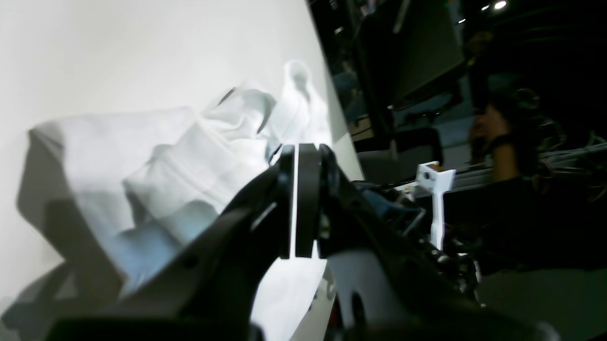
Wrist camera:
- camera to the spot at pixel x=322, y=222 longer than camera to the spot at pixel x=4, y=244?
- No.
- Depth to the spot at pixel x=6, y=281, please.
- 0.132 metres.
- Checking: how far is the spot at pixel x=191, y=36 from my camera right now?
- 0.285 metres.
